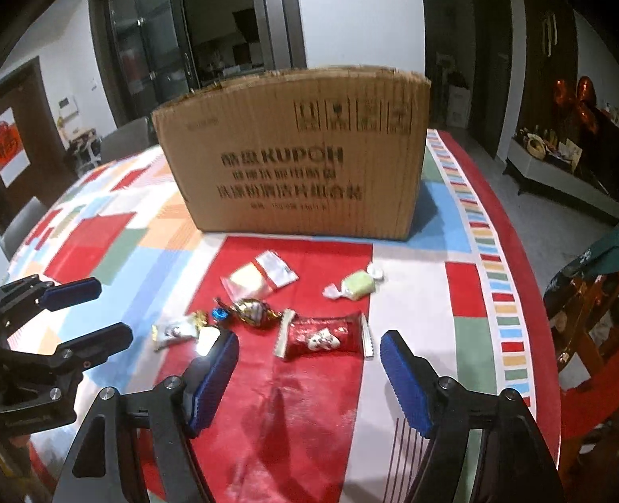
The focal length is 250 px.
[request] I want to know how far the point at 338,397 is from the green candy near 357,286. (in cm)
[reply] About 8.6 cm, straight-line.
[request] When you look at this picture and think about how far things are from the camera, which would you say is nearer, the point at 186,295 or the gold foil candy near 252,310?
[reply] It looks like the gold foil candy near 252,310 is nearer.
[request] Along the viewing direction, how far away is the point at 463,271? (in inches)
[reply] 7.8 in.
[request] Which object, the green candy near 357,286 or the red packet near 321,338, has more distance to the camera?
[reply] It's the green candy.
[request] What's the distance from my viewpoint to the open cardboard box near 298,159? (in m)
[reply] The open cardboard box near 298,159 sits about 0.183 m away.
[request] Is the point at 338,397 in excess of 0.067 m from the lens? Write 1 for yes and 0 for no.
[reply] 1
